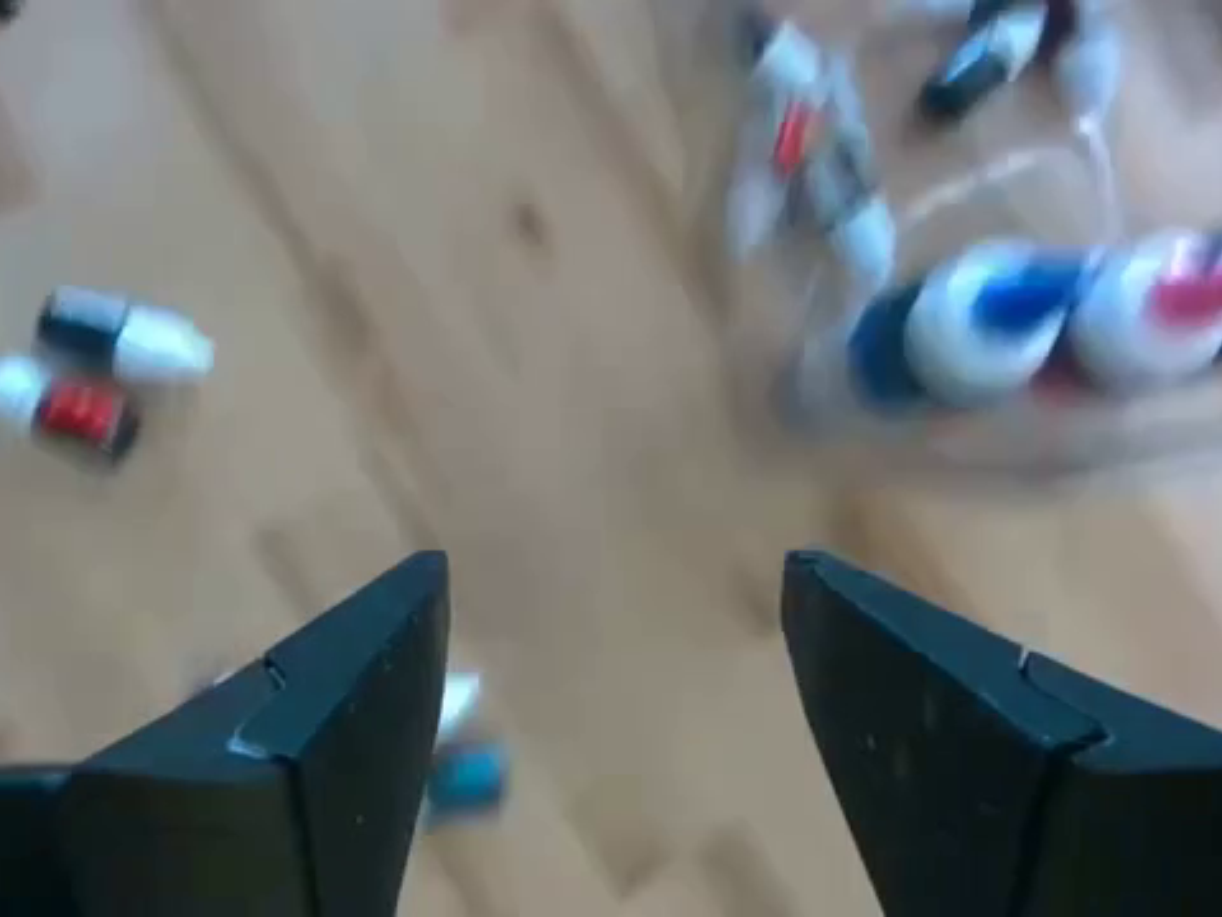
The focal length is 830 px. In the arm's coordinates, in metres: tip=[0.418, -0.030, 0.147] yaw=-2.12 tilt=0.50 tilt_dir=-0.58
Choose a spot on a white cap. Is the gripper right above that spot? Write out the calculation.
White cap: at (8, 378)
Where the gripper would land: (581, 583)
Gap right in the image ≈ -0.172 m
Gap up in the image ≈ 0.060 m
Image right, in the arm's axes = (cos(yaw), sin(yaw)) = (cos(-2.12), sin(-2.12)) = (-0.522, -0.853)
Image up, in the arm's axes = (-sin(yaw), cos(yaw)) = (0.853, -0.522)
Move = gap right × image right + gap up × image up = -0.172 × (-0.522, -0.853) + 0.060 × (0.853, -0.522) = (0.141, 0.115) m
New position = tip + move = (0.418, -0.030) + (0.141, 0.115) = (0.559, 0.085) m
Length of the move = √(0.141² + 0.115²) = 0.182 m
Lined up (within 0.02 m)? 0.182 ≥ 0.02, so no
